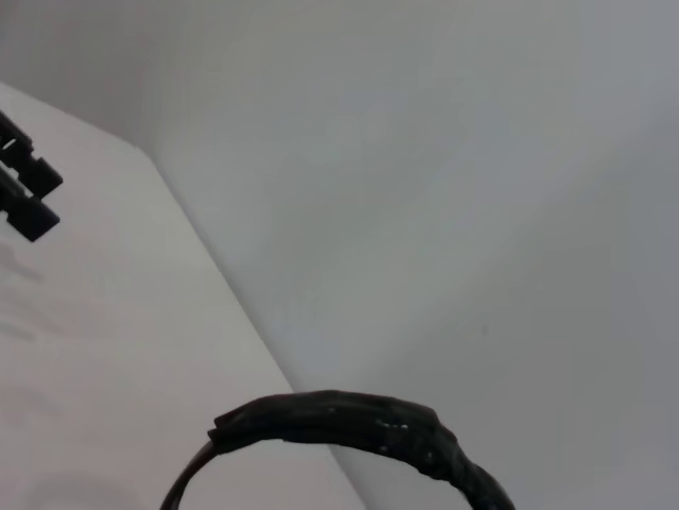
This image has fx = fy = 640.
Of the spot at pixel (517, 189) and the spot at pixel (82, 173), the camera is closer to the spot at pixel (517, 189).
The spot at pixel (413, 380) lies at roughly 50.4 cm from the camera.
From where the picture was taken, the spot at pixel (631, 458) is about 40.4 cm away.
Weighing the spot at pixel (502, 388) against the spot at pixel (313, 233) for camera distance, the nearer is the spot at pixel (502, 388).
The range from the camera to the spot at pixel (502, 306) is 47.4 cm.
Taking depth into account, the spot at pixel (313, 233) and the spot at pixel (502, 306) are 19.9 cm apart.
